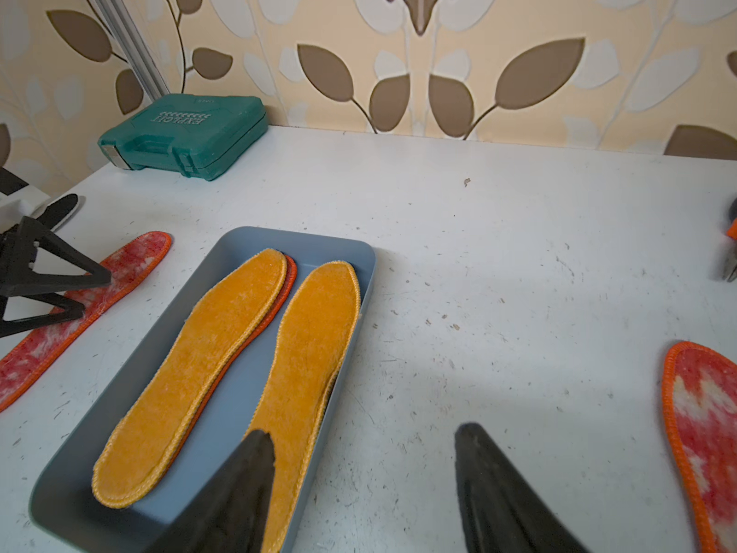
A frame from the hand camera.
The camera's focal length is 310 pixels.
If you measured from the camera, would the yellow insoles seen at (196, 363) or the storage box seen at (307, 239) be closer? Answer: The yellow insoles
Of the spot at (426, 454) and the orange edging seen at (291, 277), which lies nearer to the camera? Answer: The spot at (426, 454)
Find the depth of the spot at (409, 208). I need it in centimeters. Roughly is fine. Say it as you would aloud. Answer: Forty-two centimetres
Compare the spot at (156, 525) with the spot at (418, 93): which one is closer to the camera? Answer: The spot at (156, 525)
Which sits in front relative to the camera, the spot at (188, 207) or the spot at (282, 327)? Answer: The spot at (282, 327)
